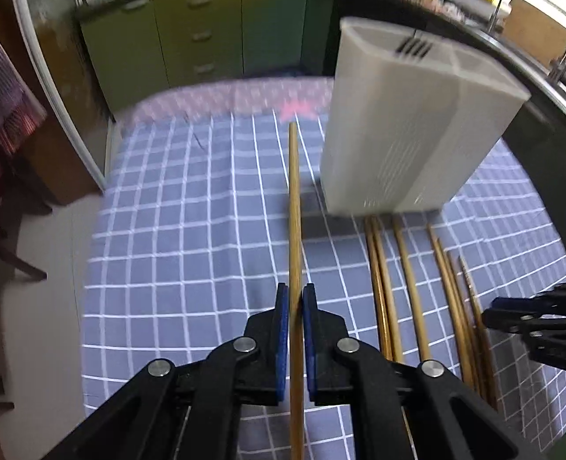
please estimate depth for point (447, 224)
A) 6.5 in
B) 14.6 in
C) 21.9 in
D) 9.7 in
D) 9.7 in
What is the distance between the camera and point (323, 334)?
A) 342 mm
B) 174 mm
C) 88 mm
C) 88 mm
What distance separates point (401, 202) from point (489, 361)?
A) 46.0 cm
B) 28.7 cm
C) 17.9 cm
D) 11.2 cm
C) 17.9 cm
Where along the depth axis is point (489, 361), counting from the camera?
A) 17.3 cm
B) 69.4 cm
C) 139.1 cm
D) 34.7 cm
A) 17.3 cm
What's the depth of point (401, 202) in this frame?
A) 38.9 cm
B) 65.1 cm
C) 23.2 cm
C) 23.2 cm
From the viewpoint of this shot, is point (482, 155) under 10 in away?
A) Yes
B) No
A) Yes
